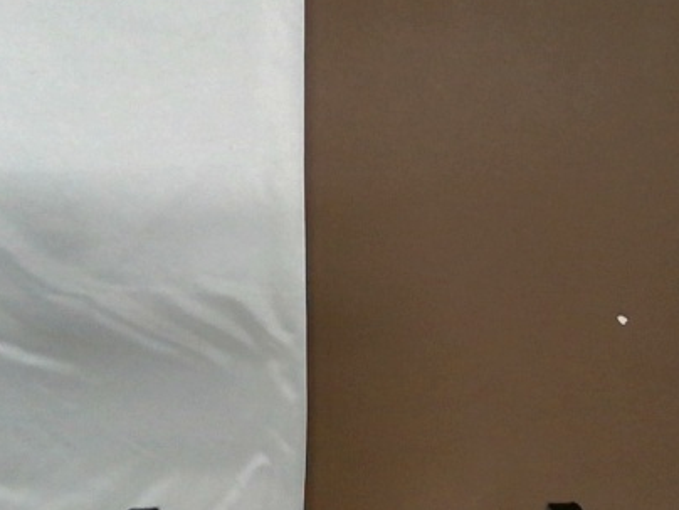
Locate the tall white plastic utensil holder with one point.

not found

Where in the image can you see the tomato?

not in the image

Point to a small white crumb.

(624, 320)

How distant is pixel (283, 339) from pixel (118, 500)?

23.1 centimeters

